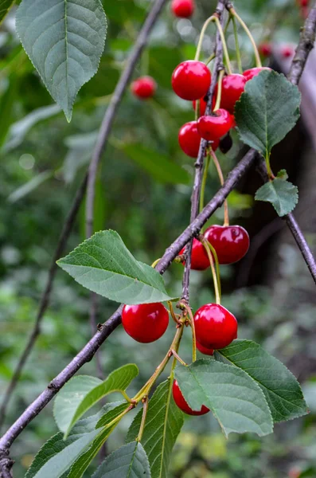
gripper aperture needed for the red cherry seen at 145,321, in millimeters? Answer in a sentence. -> Measured across, the red cherry seen at 145,321 comes to 19 millimeters.
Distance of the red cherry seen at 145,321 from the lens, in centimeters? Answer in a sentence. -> The red cherry seen at 145,321 has a depth from the camera of 30.5 centimeters.
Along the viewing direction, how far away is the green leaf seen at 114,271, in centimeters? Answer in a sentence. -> Looking through the camera, the green leaf seen at 114,271 is about 29.5 centimeters away.
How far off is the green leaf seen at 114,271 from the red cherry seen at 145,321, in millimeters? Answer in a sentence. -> As the crow flies, the red cherry seen at 145,321 to the green leaf seen at 114,271 is 27 millimeters.
